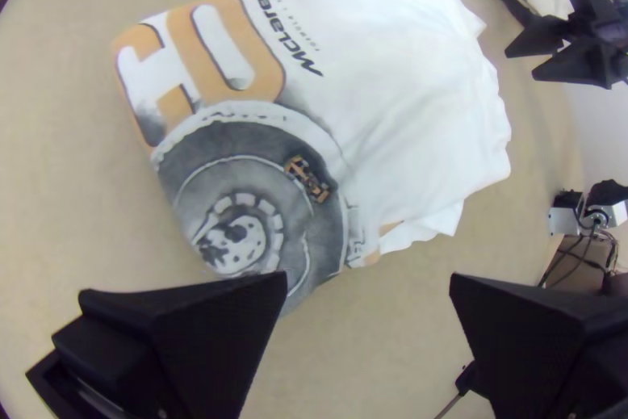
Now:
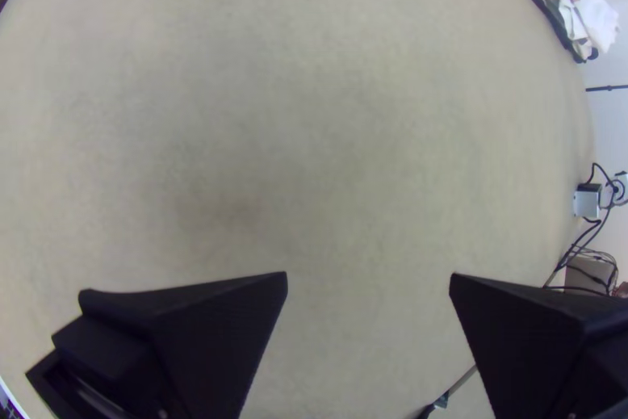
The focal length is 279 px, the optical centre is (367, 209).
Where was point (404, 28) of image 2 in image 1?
hidden
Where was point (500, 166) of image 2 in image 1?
[422, 261]
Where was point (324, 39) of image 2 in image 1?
[150, 239]
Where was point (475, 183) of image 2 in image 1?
[384, 300]
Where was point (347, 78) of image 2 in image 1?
[188, 273]
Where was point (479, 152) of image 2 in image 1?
[384, 264]
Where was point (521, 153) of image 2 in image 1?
[457, 224]
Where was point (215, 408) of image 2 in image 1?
on the gripper
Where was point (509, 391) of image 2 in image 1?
on the gripper
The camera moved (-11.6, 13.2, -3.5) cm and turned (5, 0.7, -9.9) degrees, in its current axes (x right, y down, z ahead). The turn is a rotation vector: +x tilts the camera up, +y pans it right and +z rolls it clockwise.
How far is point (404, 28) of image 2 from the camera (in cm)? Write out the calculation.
In image 1: hidden, so can't triangulate
Depth by eye: about 21.2 cm
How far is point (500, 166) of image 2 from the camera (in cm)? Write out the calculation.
In image 1: (422, 261)
Lens distortion: too large to triangulate
Depth by eye: about 29.7 cm
